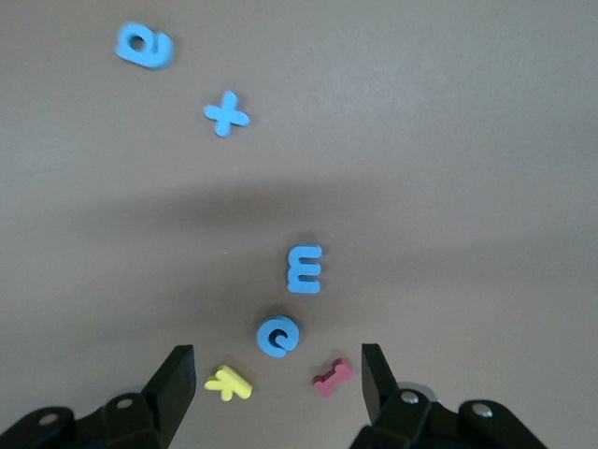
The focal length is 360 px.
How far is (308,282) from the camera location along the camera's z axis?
0.893ft

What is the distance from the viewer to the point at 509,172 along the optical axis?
25.9 cm

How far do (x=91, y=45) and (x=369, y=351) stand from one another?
0.26 meters

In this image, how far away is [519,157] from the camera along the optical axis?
25.6 centimetres

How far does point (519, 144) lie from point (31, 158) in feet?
1.15

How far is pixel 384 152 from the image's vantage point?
25.7 centimetres

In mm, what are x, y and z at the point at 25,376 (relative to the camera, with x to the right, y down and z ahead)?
(-230, 126, 299)

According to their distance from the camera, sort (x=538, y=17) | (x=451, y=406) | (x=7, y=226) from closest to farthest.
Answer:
(x=538, y=17) < (x=7, y=226) < (x=451, y=406)

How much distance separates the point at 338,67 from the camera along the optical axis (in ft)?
0.80

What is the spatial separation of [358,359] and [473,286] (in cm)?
10.7

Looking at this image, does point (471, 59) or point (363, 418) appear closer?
point (471, 59)

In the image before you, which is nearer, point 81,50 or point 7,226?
point 81,50

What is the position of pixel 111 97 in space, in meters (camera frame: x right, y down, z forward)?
(-0.132, -0.089, 0.250)

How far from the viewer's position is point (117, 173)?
10.30 inches

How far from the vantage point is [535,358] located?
292 millimetres

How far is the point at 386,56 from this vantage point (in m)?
0.24

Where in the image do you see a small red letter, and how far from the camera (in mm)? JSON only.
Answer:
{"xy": [332, 376], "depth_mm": 289}

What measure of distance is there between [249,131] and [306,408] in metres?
0.23
